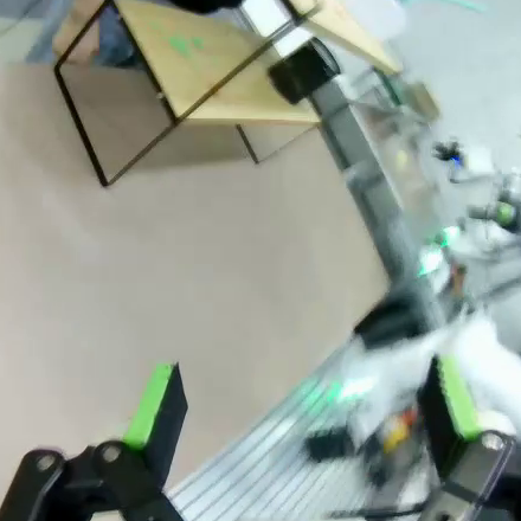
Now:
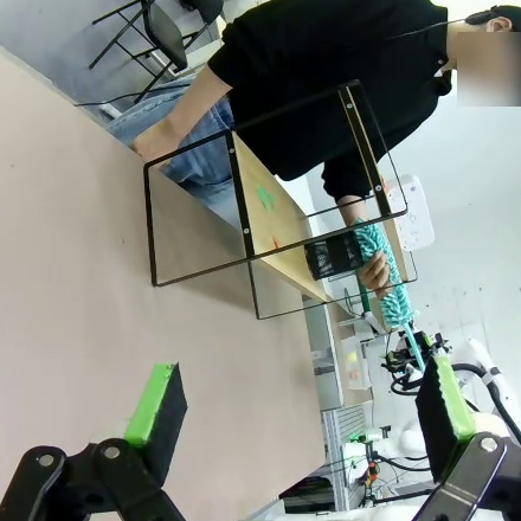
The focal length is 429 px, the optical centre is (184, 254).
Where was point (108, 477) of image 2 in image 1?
on the gripper
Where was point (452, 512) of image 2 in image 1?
on the gripper
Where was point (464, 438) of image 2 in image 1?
on the gripper
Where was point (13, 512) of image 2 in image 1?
on the gripper
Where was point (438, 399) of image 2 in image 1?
on the gripper
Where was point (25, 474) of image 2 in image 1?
on the gripper
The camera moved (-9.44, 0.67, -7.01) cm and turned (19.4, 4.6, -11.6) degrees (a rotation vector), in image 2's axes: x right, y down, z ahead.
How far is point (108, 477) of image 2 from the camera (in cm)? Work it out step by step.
In image 1: it moves with the camera, so can't triangulate
Estimated depth ≈ 8.8 cm
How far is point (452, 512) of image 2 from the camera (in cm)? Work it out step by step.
In image 1: it moves with the camera, so can't triangulate
Estimated depth ≈ 6.2 cm
